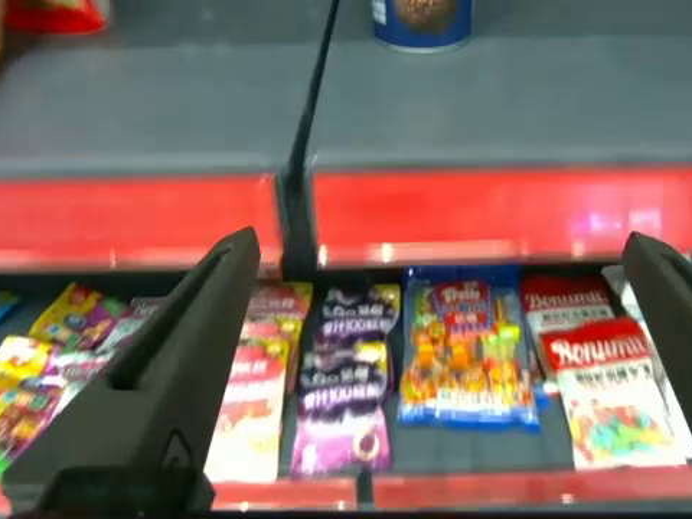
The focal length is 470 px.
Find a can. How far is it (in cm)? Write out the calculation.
Location: (420, 26)
Edge pixels: (374, 26), (470, 26)
Size in the image = 470 - 374 = 96 px
True size: about 5.9 cm
Distance from the camera = focal length * true size / size in the image = 470 * 5.9 / 96 = 28.9 cm
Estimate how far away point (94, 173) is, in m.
0.213
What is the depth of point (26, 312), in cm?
65.8
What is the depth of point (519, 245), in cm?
21.8
